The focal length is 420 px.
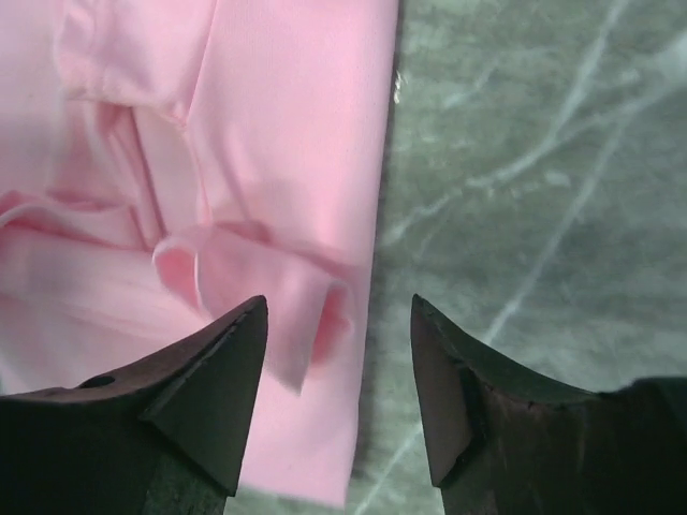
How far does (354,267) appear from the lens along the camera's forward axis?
0.605 feet

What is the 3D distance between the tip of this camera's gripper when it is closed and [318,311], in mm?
23

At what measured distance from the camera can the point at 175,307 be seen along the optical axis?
0.197m

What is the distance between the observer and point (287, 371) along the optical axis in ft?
0.562

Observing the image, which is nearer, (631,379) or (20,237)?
(631,379)

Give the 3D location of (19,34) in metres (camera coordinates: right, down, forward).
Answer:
(-0.161, -0.107, 0.202)

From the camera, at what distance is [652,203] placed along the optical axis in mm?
154

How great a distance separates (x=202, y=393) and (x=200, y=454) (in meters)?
0.012

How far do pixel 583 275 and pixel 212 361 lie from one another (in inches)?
5.74

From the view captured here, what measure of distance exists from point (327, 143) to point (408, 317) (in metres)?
0.085

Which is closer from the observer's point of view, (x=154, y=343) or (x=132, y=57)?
(x=132, y=57)

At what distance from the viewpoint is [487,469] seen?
0.063 metres

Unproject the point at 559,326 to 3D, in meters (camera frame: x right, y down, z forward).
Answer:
(0.088, 0.030, 0.177)

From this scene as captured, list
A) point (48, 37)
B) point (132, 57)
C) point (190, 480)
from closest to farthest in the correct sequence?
point (190, 480) < point (132, 57) < point (48, 37)

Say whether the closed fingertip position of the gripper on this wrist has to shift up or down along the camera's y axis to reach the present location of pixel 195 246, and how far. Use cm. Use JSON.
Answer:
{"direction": "up", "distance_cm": 2.2}

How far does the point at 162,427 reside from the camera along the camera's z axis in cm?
6.8

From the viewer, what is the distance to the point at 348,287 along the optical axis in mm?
179

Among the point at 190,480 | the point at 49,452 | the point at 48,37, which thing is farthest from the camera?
the point at 48,37

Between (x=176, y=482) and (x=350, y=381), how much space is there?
12.8cm

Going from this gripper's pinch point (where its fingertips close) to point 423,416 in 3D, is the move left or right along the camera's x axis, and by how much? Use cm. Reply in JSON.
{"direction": "right", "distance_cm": 2.5}

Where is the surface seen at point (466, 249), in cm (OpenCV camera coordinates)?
(4.8, -0.2, 17.8)

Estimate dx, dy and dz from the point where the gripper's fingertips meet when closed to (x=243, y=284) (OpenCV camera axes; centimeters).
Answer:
(-3.9, -0.7, 2.1)

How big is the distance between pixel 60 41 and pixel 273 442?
0.199 metres

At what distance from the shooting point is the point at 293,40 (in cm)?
16.7

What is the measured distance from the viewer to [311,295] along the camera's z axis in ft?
0.556

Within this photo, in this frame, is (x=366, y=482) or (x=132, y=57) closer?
(x=132, y=57)

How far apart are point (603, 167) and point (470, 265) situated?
0.061m
